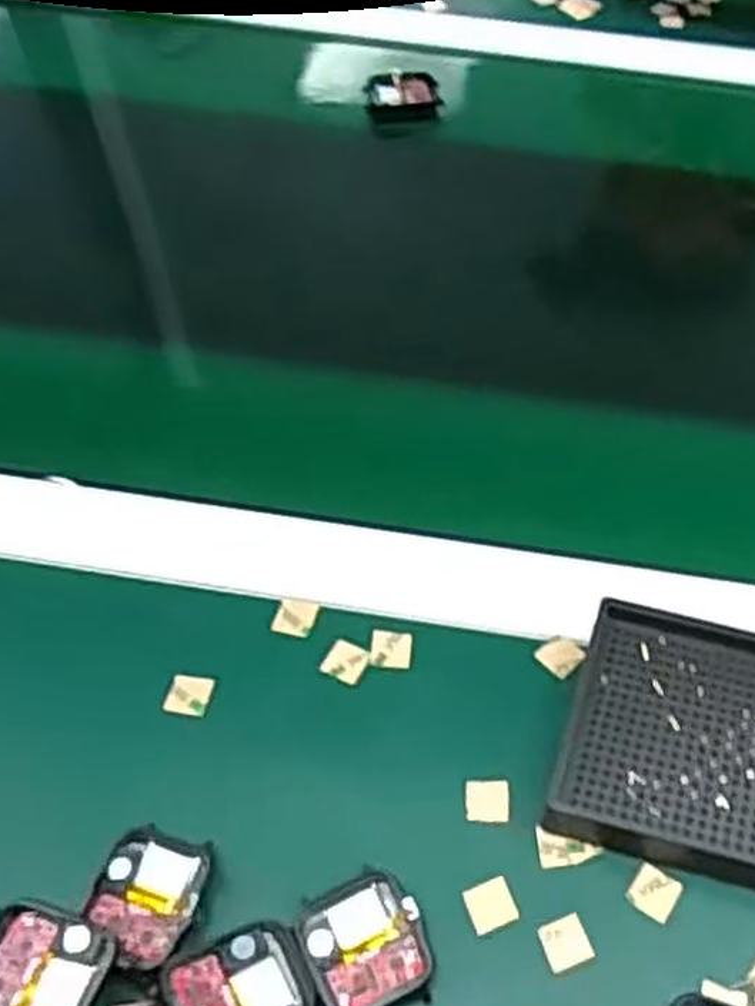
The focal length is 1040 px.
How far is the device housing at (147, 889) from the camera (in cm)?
34.9
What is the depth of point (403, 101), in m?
0.656
